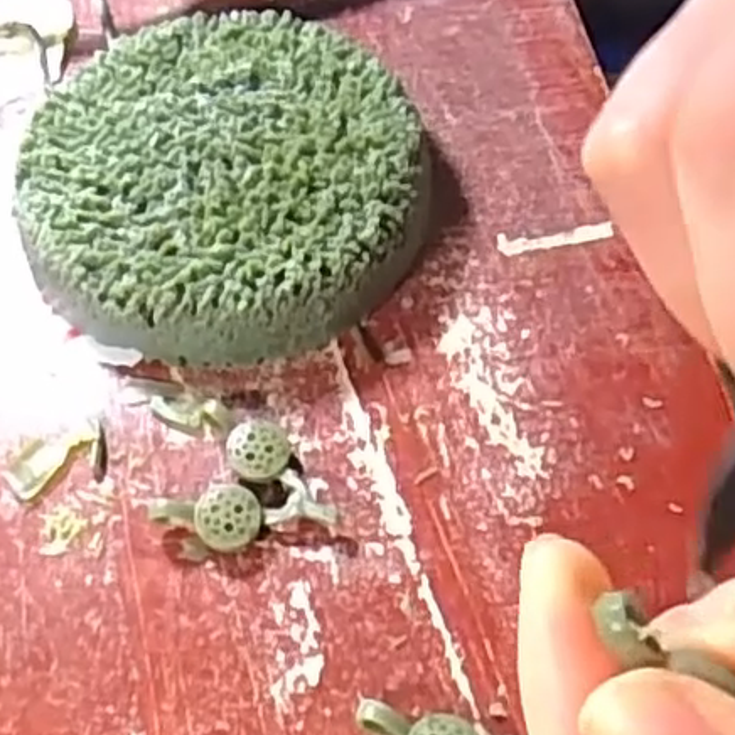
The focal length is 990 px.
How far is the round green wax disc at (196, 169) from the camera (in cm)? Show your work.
Opposite edges: (14, 189), (432, 189)
Real size ≈ 10.8 cm
Size in the image = 432 - 14 = 418 px
Depth = focal length × real size / size in the image = 990 × 10.8 / 418 = 25.6 cm
